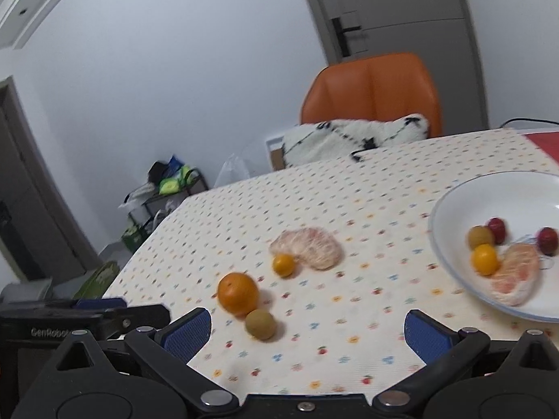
* **the brown kiwi at x=260, y=324 width, estimated:** 2.8 centimeters
* **the brown kiwi at x=260, y=324 compared to the small orange fruit at x=284, y=265, nearer:** the brown kiwi
* **range the small orange fruit at x=284, y=265 to the white bowl at x=541, y=190:** 29.1 centimeters
* **depth of the white bowl at x=541, y=190:** 25.2 centimeters
